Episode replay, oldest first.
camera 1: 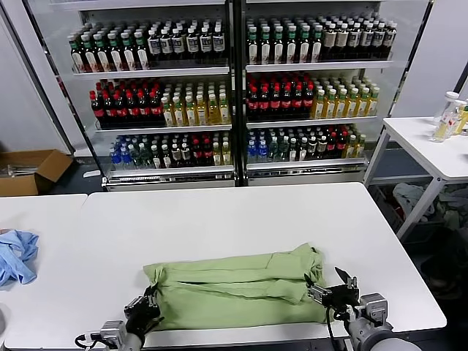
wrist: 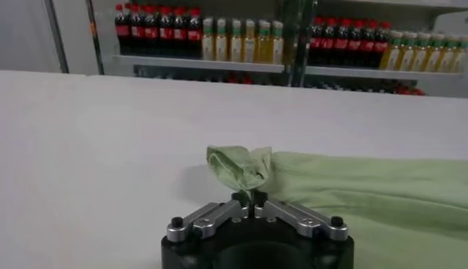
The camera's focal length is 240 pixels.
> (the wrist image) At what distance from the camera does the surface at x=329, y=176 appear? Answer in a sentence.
In camera coordinates, the surface at x=329, y=176 has a depth of 293 millimetres.
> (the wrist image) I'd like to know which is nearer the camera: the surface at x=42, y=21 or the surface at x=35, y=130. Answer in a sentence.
Of the surface at x=42, y=21 and the surface at x=35, y=130, nearest the camera position is the surface at x=35, y=130.
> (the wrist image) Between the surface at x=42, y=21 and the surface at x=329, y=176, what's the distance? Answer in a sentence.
The surface at x=42, y=21 and the surface at x=329, y=176 sit about 2243 millimetres from each other.
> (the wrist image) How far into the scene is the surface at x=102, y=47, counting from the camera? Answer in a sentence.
In camera coordinates, the surface at x=102, y=47 has a depth of 1196 millimetres.
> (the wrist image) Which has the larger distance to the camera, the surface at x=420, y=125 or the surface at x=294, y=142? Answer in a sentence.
Of the two, the surface at x=420, y=125 and the surface at x=294, y=142, the farther is the surface at x=420, y=125.
